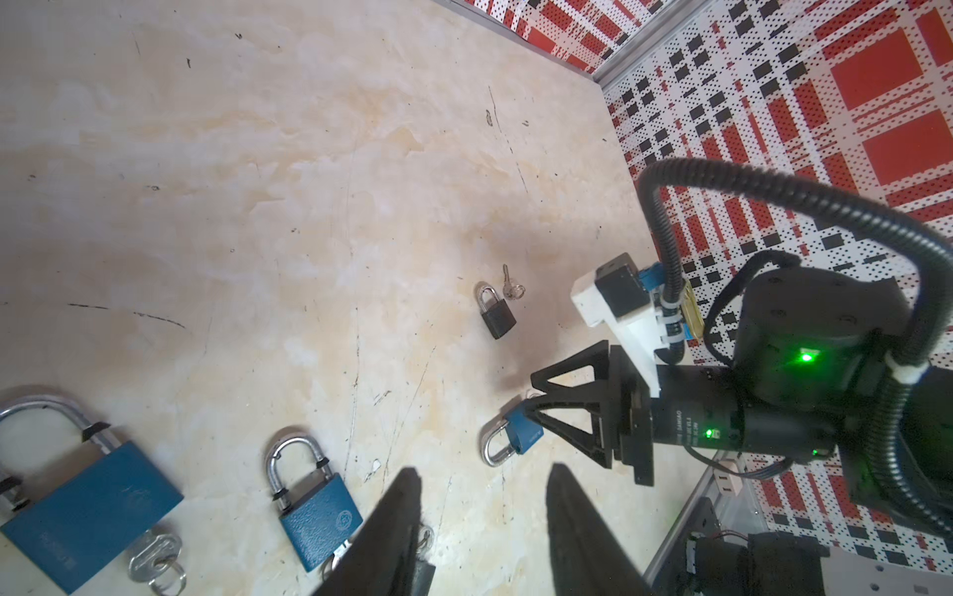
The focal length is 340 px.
**Question:** Check: the larger black padlock near (498,317) lies to the left of the end effector? Return a boolean.
**Answer:** false

**Question:** Quick check: fingertips to the larger black padlock near (498,317), along the approach axis, how far?
**Answer:** ~9.2in

